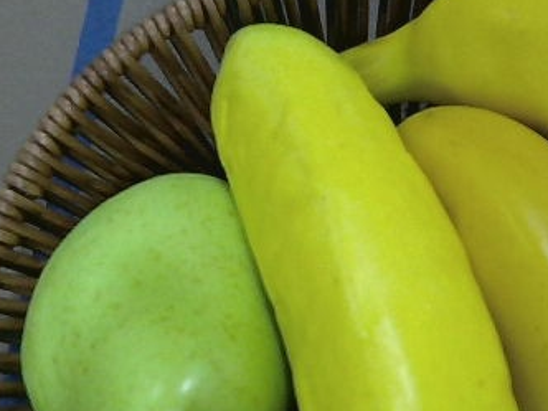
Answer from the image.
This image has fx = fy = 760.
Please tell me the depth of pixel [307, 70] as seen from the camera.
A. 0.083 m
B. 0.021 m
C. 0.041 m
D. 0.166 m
D
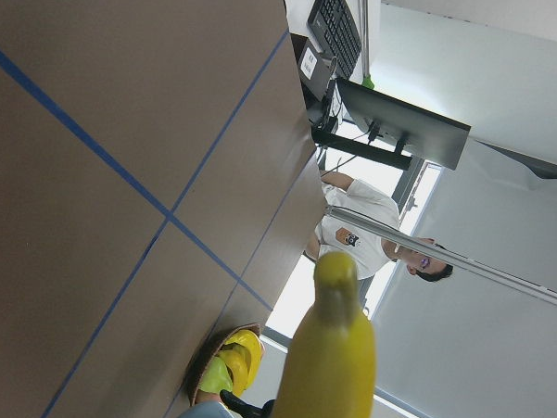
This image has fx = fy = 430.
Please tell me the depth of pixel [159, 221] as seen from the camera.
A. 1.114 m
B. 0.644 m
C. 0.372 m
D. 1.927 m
B
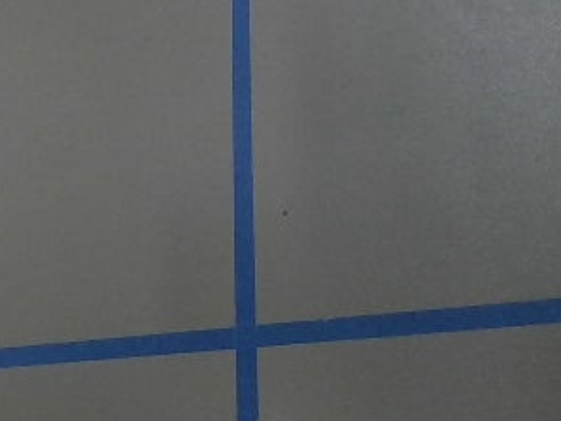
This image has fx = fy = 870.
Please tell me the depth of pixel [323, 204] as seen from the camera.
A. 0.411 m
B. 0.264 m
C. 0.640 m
A
